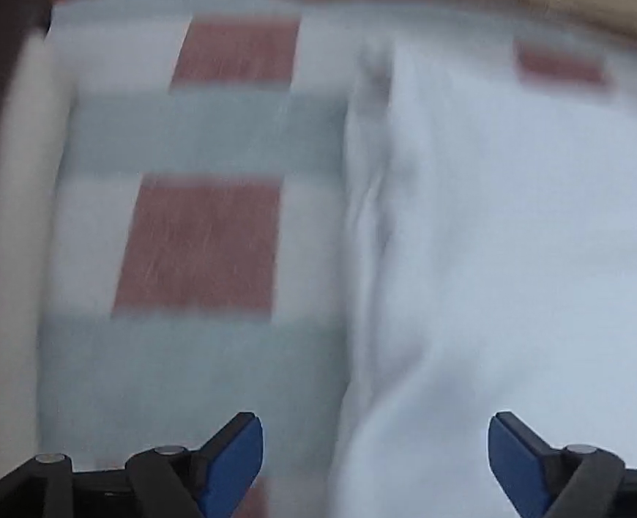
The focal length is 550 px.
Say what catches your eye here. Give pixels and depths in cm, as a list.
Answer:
- checked blanket (195,254): 23.4 cm
- folded white garment (568,283): 22.7 cm

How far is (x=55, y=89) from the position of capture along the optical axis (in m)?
0.237

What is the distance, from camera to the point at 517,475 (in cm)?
11.2

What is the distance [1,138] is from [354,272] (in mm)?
156

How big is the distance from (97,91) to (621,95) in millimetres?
318

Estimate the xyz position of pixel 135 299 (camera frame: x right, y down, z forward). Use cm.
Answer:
(-7.8, 1.6, 22.3)

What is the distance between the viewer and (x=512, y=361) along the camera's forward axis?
203mm

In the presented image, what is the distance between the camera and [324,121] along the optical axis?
276 millimetres

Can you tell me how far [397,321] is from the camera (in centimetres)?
20.2

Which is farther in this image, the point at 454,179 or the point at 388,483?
the point at 454,179

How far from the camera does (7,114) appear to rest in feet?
0.632

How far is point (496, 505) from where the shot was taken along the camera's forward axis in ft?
0.568

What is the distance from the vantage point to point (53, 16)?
315mm

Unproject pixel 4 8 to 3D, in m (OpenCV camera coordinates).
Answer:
(-0.134, -0.107, 0.184)

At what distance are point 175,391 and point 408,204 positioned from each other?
0.122 m

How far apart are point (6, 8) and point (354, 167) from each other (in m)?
0.178

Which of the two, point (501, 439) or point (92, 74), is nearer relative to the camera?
point (501, 439)

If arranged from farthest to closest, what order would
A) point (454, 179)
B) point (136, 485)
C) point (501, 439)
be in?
point (454, 179) > point (501, 439) > point (136, 485)
